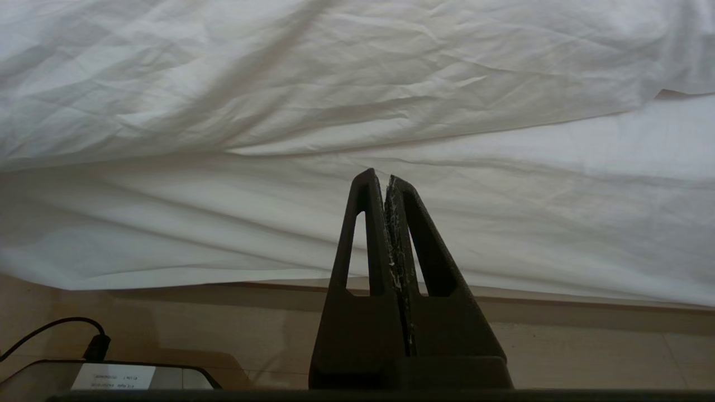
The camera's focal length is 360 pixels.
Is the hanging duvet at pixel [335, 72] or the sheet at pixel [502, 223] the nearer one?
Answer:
the hanging duvet
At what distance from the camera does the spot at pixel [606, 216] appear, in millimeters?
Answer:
about 371 millimeters
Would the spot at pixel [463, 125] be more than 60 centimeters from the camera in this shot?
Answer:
no
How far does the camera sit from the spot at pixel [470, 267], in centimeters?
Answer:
about 43.2 centimeters
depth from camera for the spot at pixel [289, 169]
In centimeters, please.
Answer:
about 35.3 centimeters
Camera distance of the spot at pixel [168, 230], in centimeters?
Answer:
about 43.4 centimeters
